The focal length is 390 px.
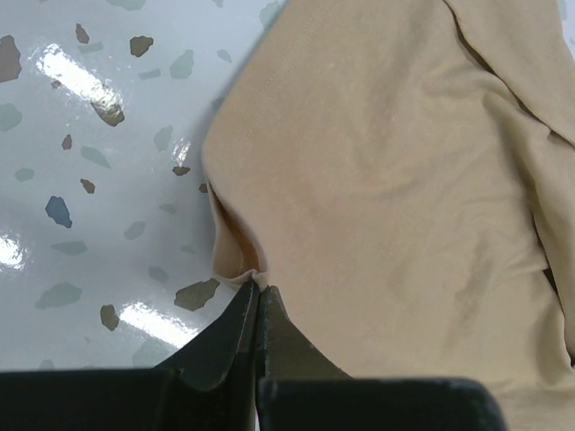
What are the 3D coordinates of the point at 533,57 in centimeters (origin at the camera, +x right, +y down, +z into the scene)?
(17.6, -11.3, 28.3)

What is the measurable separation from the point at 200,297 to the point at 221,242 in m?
0.03

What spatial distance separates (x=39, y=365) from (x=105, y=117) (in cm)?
12.4

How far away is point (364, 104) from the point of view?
0.798 feet

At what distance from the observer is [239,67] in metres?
0.21

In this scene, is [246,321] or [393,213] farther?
[393,213]

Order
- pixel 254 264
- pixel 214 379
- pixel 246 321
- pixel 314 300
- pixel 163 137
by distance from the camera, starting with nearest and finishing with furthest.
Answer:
pixel 214 379 < pixel 246 321 < pixel 163 137 < pixel 254 264 < pixel 314 300

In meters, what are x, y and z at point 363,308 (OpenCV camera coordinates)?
(0.051, 0.062, 0.260)

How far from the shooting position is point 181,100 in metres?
0.20

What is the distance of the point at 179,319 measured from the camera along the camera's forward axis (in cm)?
21.1

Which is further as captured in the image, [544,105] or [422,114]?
[544,105]

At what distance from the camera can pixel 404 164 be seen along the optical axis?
0.854 ft

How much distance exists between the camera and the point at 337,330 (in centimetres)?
25.3

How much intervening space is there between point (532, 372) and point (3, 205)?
405 mm

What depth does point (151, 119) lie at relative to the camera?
0.20m

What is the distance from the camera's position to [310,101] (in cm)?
22.9

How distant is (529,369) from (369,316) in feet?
0.60
